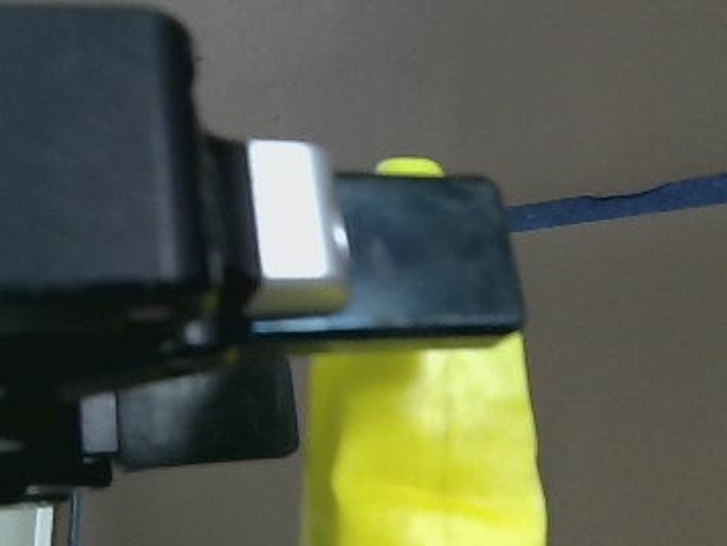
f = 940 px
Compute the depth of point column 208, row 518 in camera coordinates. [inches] 16.7 inches.
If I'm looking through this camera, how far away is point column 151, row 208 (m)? 0.079 metres.
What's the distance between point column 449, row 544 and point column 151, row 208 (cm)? 5.3 centimetres.
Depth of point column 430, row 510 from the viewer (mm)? 107 millimetres.
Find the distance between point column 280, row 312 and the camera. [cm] 10.0 centimetres.
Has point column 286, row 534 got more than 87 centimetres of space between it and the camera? No.
